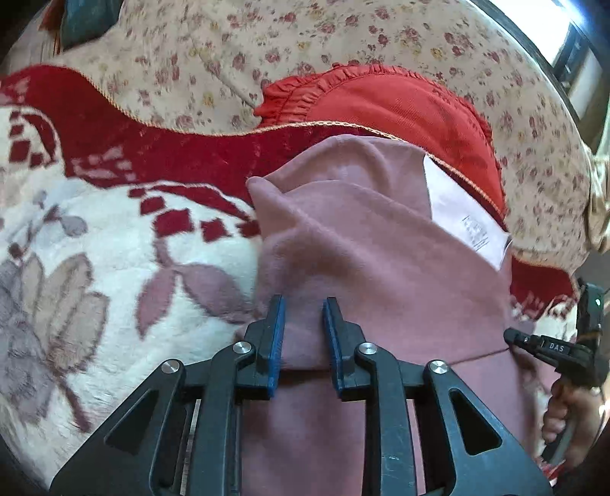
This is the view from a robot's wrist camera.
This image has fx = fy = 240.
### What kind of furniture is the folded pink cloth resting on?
A sofa covered with a blanket

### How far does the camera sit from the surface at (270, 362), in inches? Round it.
3 inches

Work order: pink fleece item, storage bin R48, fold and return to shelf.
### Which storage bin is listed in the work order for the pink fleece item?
Bin R48

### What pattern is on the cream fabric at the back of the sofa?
It has a print of small reddish flowers.

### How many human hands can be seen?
One hand

